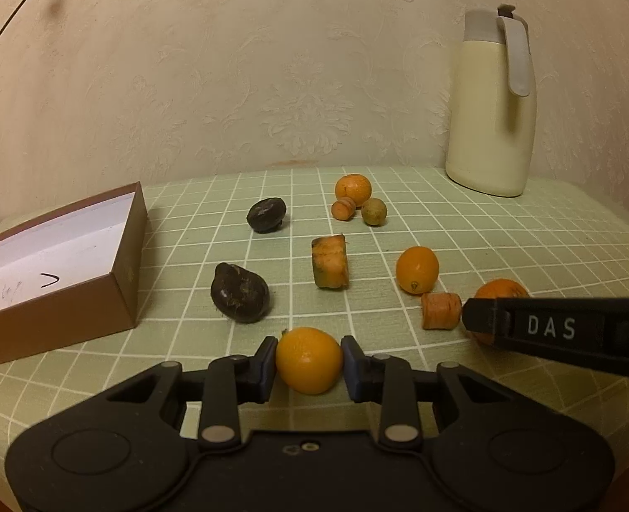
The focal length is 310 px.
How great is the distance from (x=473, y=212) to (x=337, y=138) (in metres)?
0.241

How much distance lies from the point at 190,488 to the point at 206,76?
1.602ft

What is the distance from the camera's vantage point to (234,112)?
1.396ft

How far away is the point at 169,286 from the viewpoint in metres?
0.224

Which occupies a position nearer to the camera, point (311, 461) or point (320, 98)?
point (311, 461)

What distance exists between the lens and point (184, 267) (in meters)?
0.247

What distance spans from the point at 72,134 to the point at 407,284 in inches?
22.82

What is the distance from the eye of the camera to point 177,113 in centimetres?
41.4

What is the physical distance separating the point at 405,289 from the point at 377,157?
335 millimetres

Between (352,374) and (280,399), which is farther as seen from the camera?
(280,399)

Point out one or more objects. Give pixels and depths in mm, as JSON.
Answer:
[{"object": "larger orange fruit", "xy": [500, 289], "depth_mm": 154}, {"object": "cream jug", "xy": [491, 108], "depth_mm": 314}, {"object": "small orange fruit", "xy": [309, 360], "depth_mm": 127}, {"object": "green checked tablecloth", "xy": [423, 221], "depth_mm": 304}, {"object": "carrot chunk", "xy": [330, 261], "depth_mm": 200}, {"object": "open brown box", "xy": [89, 263], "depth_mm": 254}]

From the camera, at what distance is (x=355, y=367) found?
4.28 inches

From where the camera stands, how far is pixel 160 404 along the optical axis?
66 mm

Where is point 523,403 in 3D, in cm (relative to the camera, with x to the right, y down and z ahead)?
(5.5, 3.8, 6.1)

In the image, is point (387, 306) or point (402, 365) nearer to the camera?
point (402, 365)

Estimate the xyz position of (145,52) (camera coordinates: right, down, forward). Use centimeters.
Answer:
(-26.0, -31.9, 35.1)

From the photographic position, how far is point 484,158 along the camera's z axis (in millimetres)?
352

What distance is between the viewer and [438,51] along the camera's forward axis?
383mm
